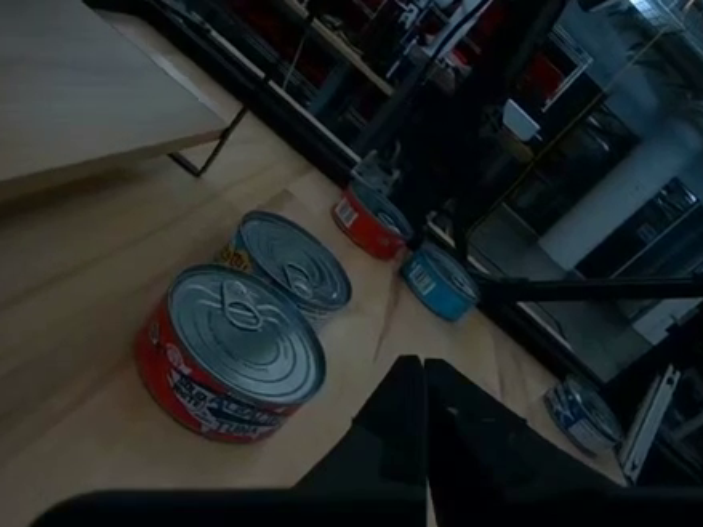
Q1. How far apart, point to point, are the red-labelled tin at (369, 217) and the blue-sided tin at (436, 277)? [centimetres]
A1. 8.8 centimetres

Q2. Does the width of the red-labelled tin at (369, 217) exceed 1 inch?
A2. yes

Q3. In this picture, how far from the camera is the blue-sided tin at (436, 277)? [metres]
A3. 0.511 metres

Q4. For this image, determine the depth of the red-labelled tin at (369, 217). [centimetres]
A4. 49.9 centimetres

